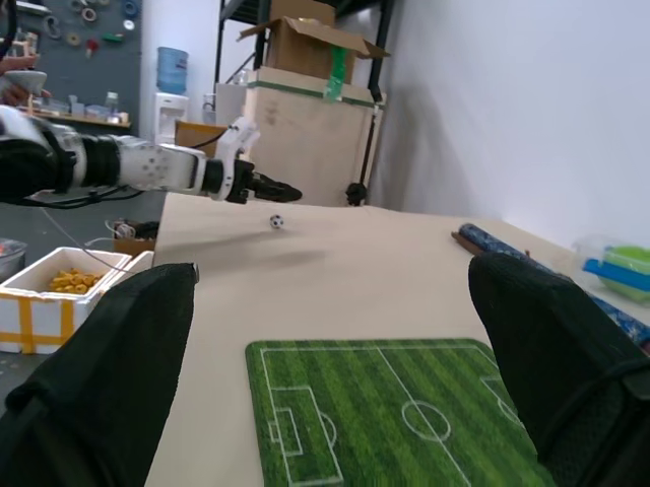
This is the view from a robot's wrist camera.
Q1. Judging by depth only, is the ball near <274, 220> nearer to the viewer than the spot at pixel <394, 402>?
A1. no

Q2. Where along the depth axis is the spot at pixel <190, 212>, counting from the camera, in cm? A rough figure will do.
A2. Around 63 cm.

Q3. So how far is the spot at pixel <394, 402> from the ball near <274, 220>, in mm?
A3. Around 400 mm, point to point.

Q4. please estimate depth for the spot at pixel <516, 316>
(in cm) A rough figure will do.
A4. The camera is 8 cm from the spot at pixel <516, 316>.

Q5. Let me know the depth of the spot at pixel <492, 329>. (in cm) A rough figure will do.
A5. Roughly 9 cm from the viewpoint.

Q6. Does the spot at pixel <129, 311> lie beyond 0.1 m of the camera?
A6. no

